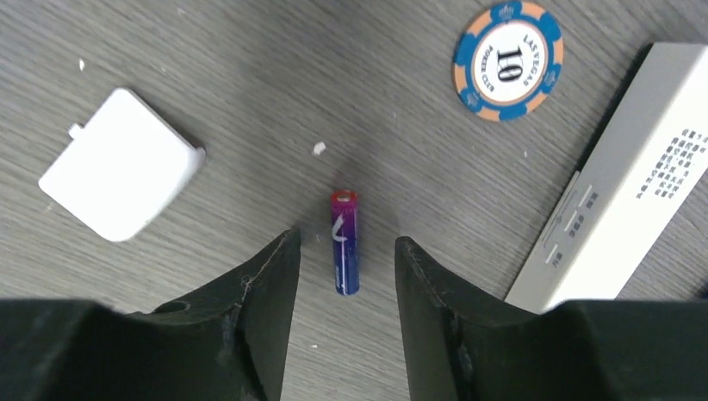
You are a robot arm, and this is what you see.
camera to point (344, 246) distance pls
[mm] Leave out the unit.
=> 146
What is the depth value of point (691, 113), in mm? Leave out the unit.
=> 121
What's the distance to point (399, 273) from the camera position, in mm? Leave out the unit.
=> 130
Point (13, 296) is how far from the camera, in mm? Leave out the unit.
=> 148
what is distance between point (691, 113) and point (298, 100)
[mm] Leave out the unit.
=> 131
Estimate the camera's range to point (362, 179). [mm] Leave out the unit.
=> 145
